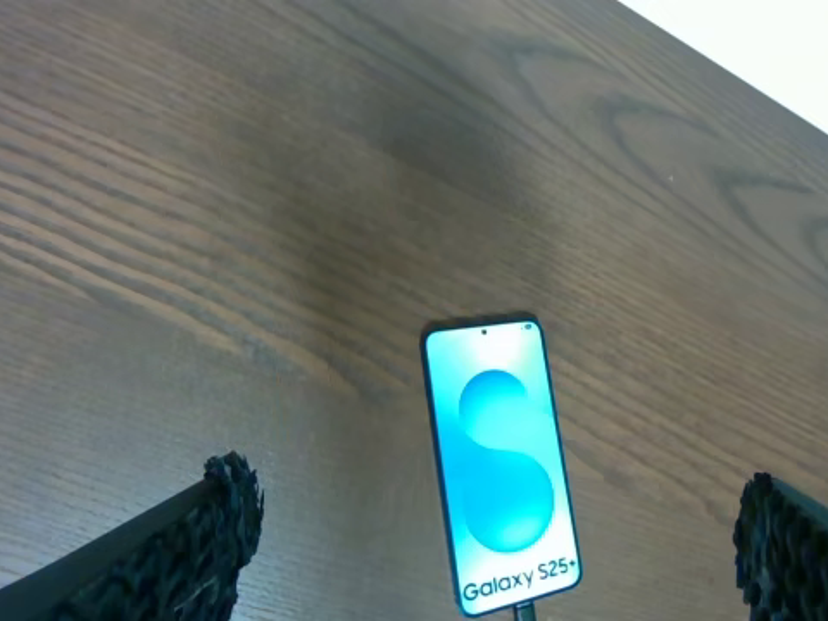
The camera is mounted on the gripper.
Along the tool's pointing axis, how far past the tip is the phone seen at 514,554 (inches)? roughly 5.8 in
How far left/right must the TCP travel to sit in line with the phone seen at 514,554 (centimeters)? 1.0 cm to the right
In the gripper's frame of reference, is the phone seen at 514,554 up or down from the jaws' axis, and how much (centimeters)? 18.5 cm down
